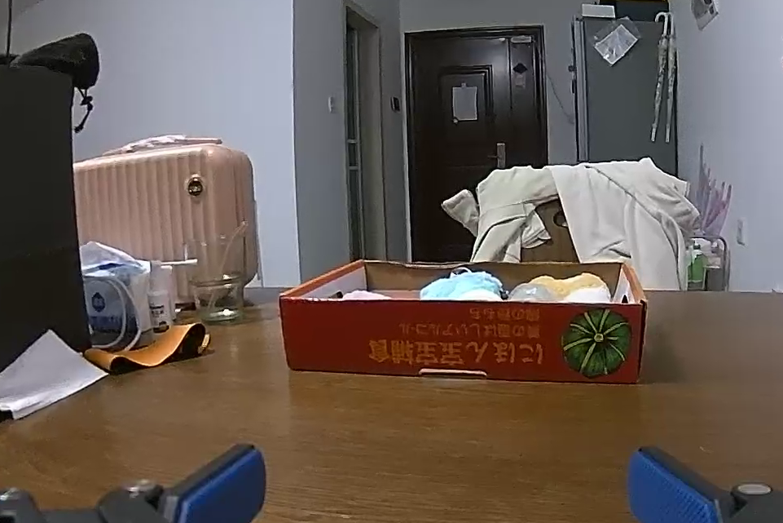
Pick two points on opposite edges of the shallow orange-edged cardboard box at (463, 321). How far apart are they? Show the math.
True size: about 32.2 cm
Endpoints: (281, 319), (643, 323)
Size in pixels = sqrt((643 - 281)^2 + (323 - 319)^2) = 362 px
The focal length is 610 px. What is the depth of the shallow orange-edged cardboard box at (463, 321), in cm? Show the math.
Distance from the camera = focal length * true size / size in pixels = 610 * 32.2 / 362 = 54.3 cm
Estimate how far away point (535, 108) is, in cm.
480.8
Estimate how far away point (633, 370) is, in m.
0.49
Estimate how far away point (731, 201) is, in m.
2.12
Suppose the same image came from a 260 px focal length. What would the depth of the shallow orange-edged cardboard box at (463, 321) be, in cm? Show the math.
Distance from the camera = focal length * true size / size in pixels = 260 * 32.2 / 362 = 23.1 cm
